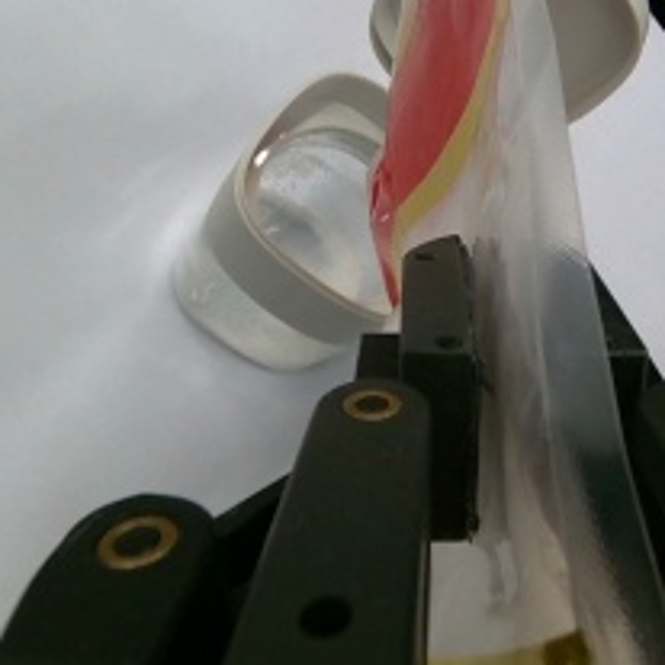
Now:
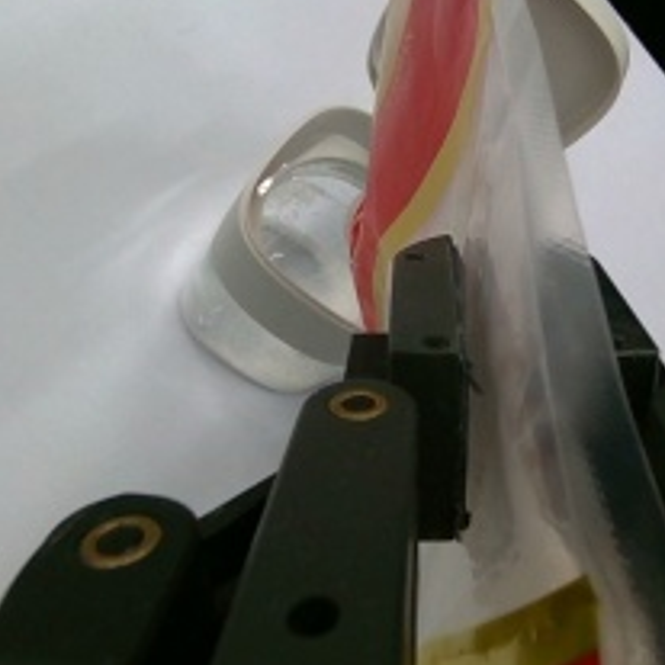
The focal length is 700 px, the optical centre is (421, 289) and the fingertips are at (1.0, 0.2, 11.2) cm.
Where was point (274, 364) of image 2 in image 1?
[271, 342]
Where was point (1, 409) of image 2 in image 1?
out of view
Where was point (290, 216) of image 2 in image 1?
[287, 188]
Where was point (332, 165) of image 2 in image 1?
[332, 135]
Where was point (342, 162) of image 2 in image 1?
[342, 132]
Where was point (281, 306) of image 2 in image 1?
[277, 283]
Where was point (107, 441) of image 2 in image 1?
[100, 423]
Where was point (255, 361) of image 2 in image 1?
[251, 339]
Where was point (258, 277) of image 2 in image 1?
[254, 253]
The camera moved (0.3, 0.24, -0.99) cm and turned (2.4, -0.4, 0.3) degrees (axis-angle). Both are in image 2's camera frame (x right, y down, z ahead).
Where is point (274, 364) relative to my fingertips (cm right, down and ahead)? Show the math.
Same point in image 1: (271, 342)
Lens distortion: small
With the camera's turn undone = (271, 342) rotated by (-2.4, 0.4, -0.3) degrees = (276, 372)
Disparity in y = 372 − 364 = 8 px, too small to triangulate
Estimated depth ≈ 28.0 cm
Right of the camera = (x − centre x) × depth ÷ focal length = (274 − 421) × 28.0 ÷ 700 = -5.9 cm
Down from the camera = (y − centre y) × depth ÷ focal length = (364 − 289) × 28.0 ÷ 700 = 3.0 cm
Offset = (right, down, depth) − fingertips = (-5.9, 3.0, 28.0) − (1.0, 0.2, 11.2) = (-6.9, 2.8, 16.8) cm
Between the fingers? no
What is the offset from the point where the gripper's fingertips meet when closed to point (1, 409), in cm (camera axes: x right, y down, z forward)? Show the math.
Same point in image 1: out of view, so can't triangulate
Estimated depth ≈ 25.3 cm
Right of the camera = (x − centre x) × depth ÷ focal length = (1 − 421) × 25.3 ÷ 700 = -15.2 cm
Down from the camera = (y − centre y) × depth ÷ focal length = (409 − 289) × 25.3 ÷ 700 = 4.3 cm
Offset = (right, down, depth) − fingertips = (-15.2, 4.3, 25.3) − (1.0, 0.2, 11.2) = (-16.2, 4.1, 14.1) cm
Between the fingers? no
